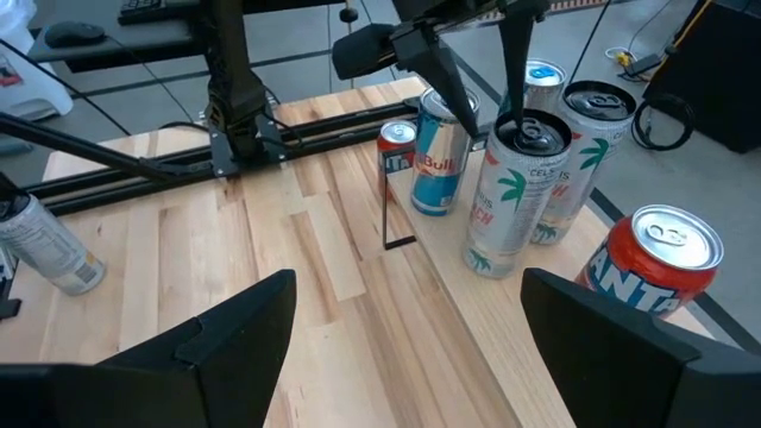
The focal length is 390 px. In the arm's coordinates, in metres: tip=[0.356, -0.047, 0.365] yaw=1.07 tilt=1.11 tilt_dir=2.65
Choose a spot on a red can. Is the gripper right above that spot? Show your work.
Red can: at (649, 274)
Spot straight below the gripper: below the image
Gap right in the image ≈ 0.163 m
Gap up in the image ≈ 0.080 m
Image right, in the arm's axes = (cos(yaw), sin(yaw)) = (cos(1.07), sin(1.07)) = (0.480, 0.877)
Image up, in the arm's axes = (-sin(yaw), cos(yaw)) = (-0.877, 0.480)
Move = gap right * image right + gap up * image up = 0.163 * (0.480, 0.877) + 0.080 * (-0.877, 0.480) = (0.008, 0.181) m
Goal = tip + move = (0.356, -0.047) + (0.008, 0.181) = (0.364, 0.134) m
Distance to move = sqrt(0.008^2 + 0.181^2) = 0.181 m
Lined up (within 0.02 m)? 0.181 >= 0.02, so no
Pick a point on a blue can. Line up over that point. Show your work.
Blue can: at (434, 167)
Spot straight below the gripper: below the image
Gap right in the image ≈ 0.041 m
Gap up in the image ≈ 0.222 m
Image right, in the arm's axes = (cos(yaw), sin(yaw)) = (cos(1.07), sin(1.07)) = (0.480, 0.877)
Image up, in the arm's axes = (-sin(yaw), cos(yaw)) = (-0.877, 0.480)
Move = gap right * image right + gap up * image up = 0.041 * (0.480, 0.877) + 0.222 * (-0.877, 0.480) = (-0.175, 0.143) m
Goal = tip + move = (0.356, -0.047) + (-0.175, 0.143) = (0.181, 0.096) m
Distance to move = sqrt((-0.175)^2 + 0.143^2) = 0.226 m
Lined up before moving (within 0.02 m)? 0.226 >= 0.02, so no
